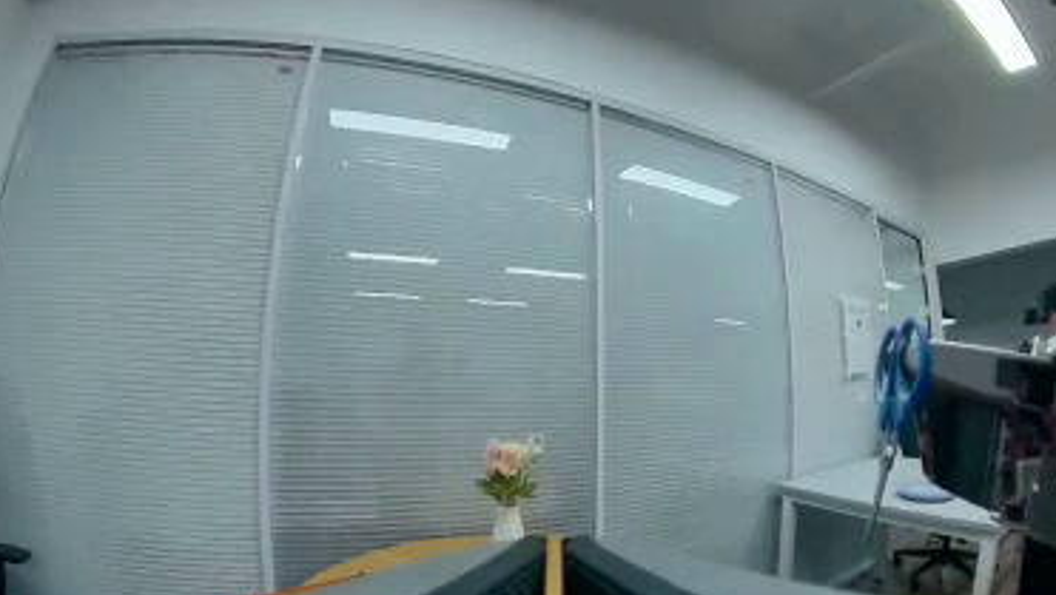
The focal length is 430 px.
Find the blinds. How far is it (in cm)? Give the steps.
Pixel: (422, 348)
Endpoints: (274, 318), (596, 325)
Size in the image = sqrt((596 - 274)^2 + (325 - 318)^2) = 322 px
Real size ≈ 107.5 cm
Depth = focal length * real size / size in the image = 430 * 107.5 / 322 = 143.6 cm
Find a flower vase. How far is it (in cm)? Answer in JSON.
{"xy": [513, 474], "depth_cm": 87.9}
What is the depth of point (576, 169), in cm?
160.6
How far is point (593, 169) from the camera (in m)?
1.633
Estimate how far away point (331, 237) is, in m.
1.268
